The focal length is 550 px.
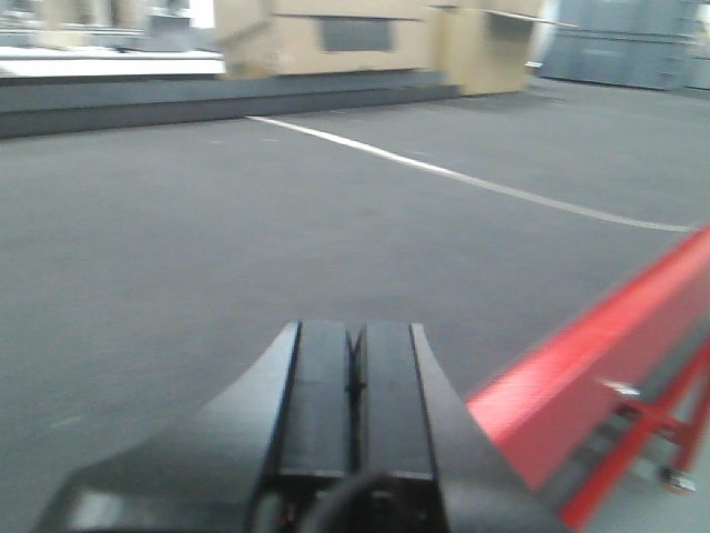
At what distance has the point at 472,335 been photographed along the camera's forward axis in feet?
1.337

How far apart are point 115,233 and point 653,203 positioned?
0.686 m

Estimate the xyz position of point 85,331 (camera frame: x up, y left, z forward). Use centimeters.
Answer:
(-6.5, 18.1, 38.8)

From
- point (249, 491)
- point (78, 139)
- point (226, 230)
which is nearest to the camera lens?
point (249, 491)

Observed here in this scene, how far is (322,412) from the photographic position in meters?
0.095

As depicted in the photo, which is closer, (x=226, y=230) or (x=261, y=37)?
(x=226, y=230)

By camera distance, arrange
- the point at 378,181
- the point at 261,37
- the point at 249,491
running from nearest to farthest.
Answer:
the point at 249,491 < the point at 378,181 < the point at 261,37

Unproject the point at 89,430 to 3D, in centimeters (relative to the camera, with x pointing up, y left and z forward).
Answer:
(-10.3, 13.7, 29.6)

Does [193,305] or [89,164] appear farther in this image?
[89,164]

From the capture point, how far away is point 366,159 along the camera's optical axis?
0.886 m

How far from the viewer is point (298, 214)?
2.064ft

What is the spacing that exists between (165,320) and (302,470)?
0.345m

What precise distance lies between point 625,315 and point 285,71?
1.017m

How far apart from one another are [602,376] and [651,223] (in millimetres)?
368

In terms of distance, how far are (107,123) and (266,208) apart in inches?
22.09

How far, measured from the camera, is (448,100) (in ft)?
5.268

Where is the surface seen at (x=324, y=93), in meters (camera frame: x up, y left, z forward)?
(0.362, 0.046, 1.358)

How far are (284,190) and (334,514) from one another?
2.150ft

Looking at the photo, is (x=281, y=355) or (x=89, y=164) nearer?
(x=281, y=355)

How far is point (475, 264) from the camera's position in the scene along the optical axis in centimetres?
51.9

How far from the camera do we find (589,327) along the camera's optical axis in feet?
1.394

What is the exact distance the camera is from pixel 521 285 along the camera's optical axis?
0.487 m

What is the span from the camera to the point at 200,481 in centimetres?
6.7
